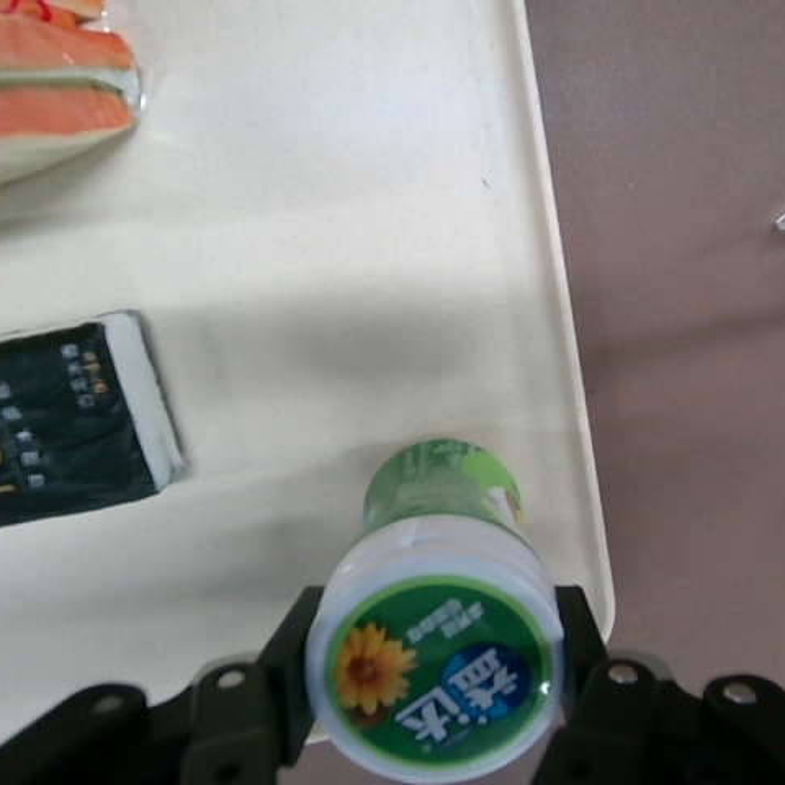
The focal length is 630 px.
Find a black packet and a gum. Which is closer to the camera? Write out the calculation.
Black packet: at (49, 430), depth ~ 17.5 cm
Gum: at (432, 656), depth ~ 12.7 cm
Compare the depths: 12.7 < 17.5
Closer: gum
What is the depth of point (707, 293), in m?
0.211
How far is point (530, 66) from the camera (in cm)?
18.5
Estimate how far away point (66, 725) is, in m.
0.093
